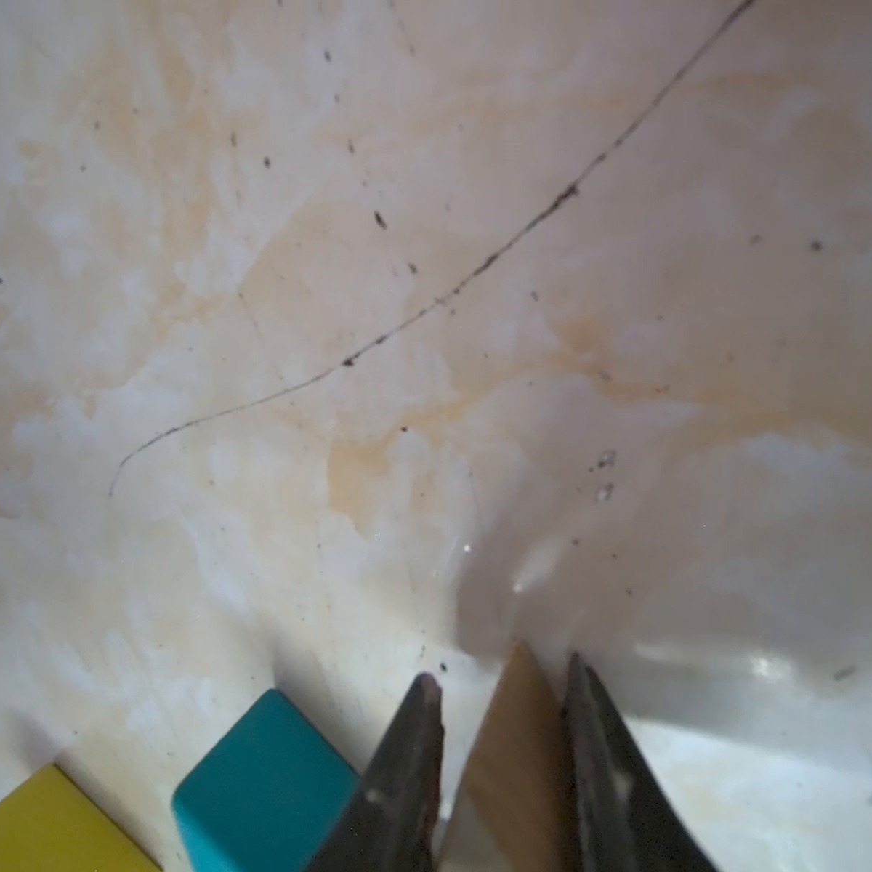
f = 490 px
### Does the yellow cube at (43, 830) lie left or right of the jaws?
Left, that's it.

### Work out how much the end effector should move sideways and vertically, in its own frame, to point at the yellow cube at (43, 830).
Move the gripper 162 mm left and 107 mm down.

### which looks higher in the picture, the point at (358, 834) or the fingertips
In the picture, the fingertips appear higher than the point at (358, 834).

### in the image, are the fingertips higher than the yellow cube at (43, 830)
Yes.

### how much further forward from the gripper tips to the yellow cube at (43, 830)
Approximately 29 mm.

